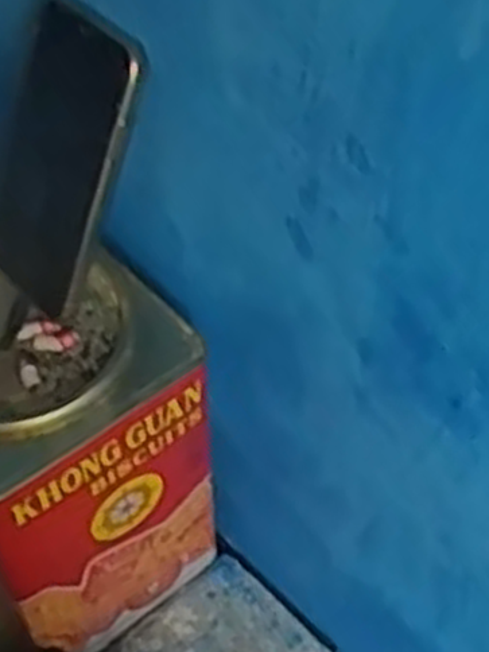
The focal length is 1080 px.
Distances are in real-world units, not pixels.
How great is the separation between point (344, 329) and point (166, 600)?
0.32 metres

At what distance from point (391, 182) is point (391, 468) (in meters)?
0.17

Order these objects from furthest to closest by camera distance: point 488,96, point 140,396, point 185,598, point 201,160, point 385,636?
point 185,598 > point 385,636 > point 140,396 > point 201,160 > point 488,96

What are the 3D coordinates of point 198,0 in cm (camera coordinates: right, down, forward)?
(-1.8, -12.4, 42.0)

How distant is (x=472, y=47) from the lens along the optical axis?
32.4 centimetres

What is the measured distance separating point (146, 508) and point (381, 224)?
26.6 cm

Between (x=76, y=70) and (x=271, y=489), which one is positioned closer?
(x=76, y=70)

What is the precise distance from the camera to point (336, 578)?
62.7 centimetres

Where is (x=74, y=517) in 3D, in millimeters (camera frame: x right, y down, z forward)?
(-89, 101, 559)

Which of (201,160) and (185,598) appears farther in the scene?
(185,598)

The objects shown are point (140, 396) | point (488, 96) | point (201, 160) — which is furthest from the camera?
point (140, 396)

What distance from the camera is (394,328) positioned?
1.421 feet

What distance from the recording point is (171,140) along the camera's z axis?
477 mm

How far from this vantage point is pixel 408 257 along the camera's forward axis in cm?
40.1

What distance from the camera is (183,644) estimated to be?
693 millimetres

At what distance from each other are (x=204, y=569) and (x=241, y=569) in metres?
0.03

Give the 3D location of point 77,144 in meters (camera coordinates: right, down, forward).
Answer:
(-0.077, -0.083, 0.502)

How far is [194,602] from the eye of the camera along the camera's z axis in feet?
2.33

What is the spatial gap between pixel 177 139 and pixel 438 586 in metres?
0.25

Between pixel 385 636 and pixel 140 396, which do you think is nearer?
pixel 140 396

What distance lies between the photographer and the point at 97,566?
612 mm

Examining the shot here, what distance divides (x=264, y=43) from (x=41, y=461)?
0.23 meters

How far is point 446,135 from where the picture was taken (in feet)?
1.16
